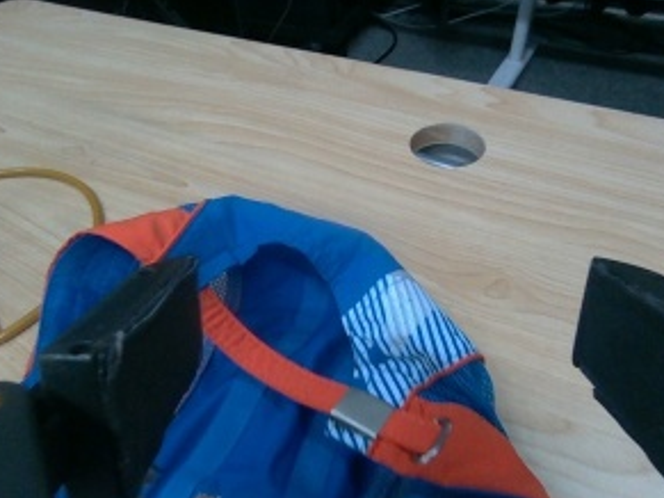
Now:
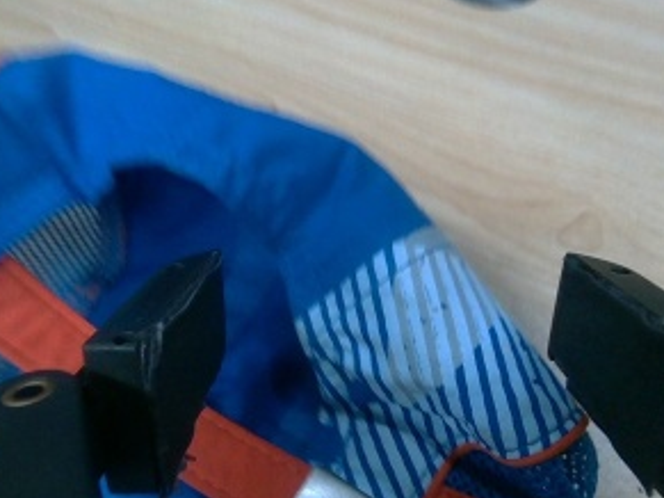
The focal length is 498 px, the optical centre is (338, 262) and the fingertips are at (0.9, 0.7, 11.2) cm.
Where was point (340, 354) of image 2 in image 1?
[364, 331]
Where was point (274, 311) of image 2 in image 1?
[332, 315]
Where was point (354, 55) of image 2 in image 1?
[366, 195]
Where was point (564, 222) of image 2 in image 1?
[487, 284]
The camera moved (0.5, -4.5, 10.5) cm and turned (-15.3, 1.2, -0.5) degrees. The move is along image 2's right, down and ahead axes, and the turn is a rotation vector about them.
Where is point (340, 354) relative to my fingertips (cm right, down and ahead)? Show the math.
Match in image 1: (364, 331)
Lens distortion: small
With the camera's turn undone = (364, 331) rotated by (15.3, -1.2, 0.5) degrees = (353, 197)
Parallax in y = 197 - 354 = -157 px
Pixels from centre = 197 - 262 = -65 px
Depth = (focal length × move down - pixels from centre × move ahead) / parallax = (498 × (-4.5) - (-65) × 10.5) / (-157) = (-2241 - (-682.5)) / (-157) = -1558.5 / (-157) = 9.9 cm
Right of the camera = (x - centre x) × depth / focal length = (340 - 338) × 9.9 / 498 = 0.0 cm
Down from the camera = (y - centre y) × depth / focal length = (354 - 262) × 9.9 / 498 = 1.8 cm
Offset = (right, down, depth) - fingertips = (0.0, 1.8, 9.9) - (0.9, 0.7, 11.2) = (-0.9, 1.1, -1.3) cm
Between the fingers? yes
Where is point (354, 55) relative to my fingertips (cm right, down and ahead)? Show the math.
Match in image 1: (366, 195)
Lens distortion: small
With the camera's turn undone = (366, 195) rotated by (15.3, -1.2, 0.5) degrees = (358, 51)
Parallax in x = 358 - 354 = 4 px, too small to triangulate
Estimated depth ≈ 17.9 cm
Right of the camera = (x - centre x) × depth / focal length = (354 - 338) × 17.9 / 498 = 0.6 cm
Down from the camera = (y - centre y) × depth / focal length = (55 - 262) × 17.9 / 498 = -7.4 cm
Offset = (right, down, depth) - fingertips = (0.6, -7.4, 17.9) - (0.9, 0.7, 11.2) = (-0.3, -8.1, 6.7) cm
Between the fingers? no
